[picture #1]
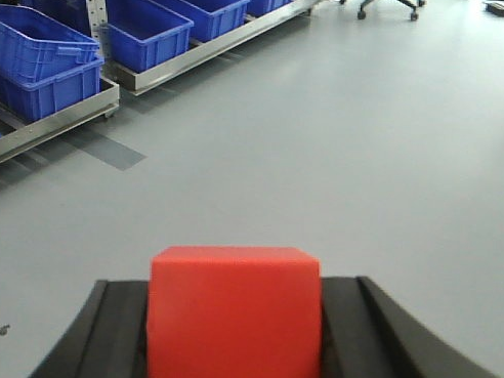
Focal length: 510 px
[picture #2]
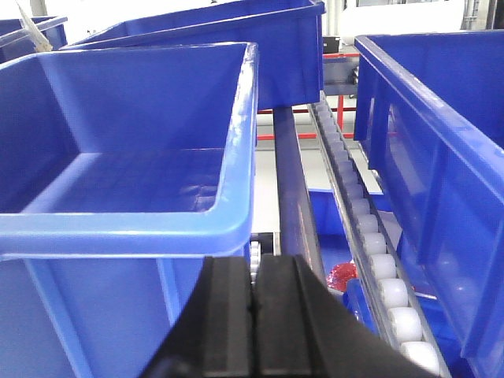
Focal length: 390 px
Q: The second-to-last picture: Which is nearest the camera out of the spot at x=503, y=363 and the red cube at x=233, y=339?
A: The red cube at x=233, y=339.
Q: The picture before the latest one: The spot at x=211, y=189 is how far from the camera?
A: 1.86m.
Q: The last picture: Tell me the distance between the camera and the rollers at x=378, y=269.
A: 0.40m.
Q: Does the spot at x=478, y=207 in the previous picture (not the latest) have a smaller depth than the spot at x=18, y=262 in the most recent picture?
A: No.
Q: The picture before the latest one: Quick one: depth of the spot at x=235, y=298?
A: 0.10m.
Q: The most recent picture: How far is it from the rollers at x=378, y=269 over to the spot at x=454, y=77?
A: 0.36m.
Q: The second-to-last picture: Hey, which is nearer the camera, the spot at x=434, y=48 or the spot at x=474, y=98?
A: The spot at x=474, y=98.
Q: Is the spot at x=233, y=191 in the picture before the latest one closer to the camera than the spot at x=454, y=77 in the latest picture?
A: No.
